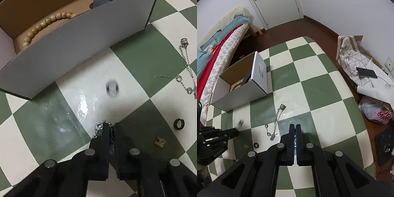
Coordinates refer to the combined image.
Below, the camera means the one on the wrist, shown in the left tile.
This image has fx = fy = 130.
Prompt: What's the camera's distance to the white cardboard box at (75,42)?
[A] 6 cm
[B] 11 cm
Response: [B]

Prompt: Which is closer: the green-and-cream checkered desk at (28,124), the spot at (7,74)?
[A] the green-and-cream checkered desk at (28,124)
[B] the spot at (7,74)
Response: [B]

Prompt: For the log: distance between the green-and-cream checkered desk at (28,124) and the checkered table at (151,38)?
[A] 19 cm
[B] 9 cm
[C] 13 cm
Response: [A]

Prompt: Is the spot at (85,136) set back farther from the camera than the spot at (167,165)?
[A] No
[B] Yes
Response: [B]

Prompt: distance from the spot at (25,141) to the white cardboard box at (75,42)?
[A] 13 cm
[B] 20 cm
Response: [A]

